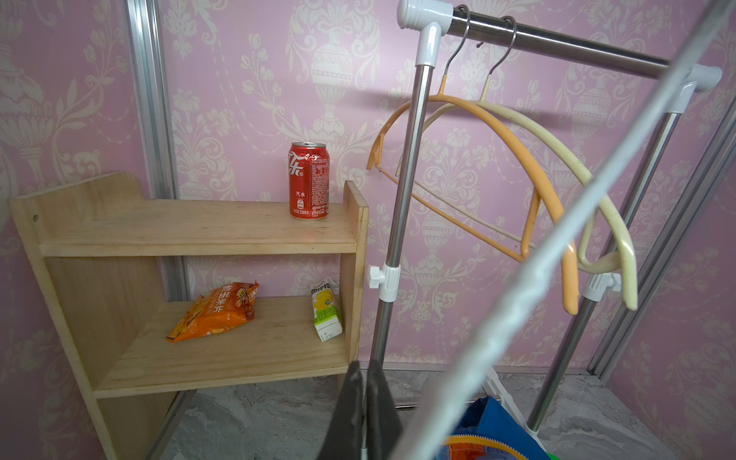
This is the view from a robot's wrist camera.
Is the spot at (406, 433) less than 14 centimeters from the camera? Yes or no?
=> yes
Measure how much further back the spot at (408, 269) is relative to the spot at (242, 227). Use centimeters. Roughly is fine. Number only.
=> 27
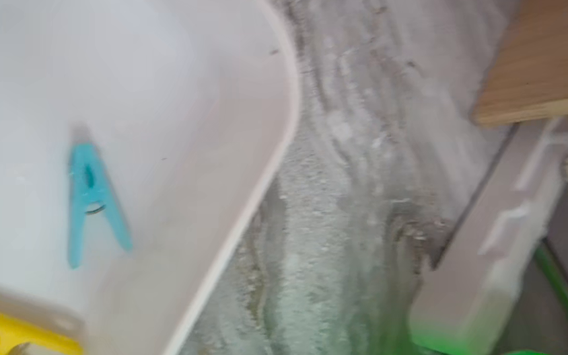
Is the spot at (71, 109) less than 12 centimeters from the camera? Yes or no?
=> no
